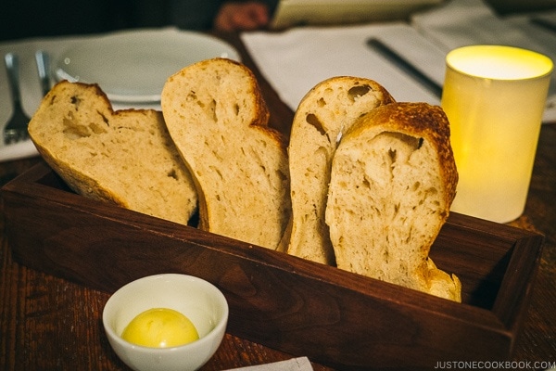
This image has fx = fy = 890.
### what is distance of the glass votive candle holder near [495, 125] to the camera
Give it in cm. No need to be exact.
66 cm

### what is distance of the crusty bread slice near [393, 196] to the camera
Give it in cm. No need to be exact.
59 cm

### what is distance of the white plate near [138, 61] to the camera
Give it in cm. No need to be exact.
86 cm

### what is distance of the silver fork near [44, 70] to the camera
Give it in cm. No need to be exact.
85 cm

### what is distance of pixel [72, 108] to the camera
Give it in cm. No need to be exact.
66 cm

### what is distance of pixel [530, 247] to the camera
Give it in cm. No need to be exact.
59 cm

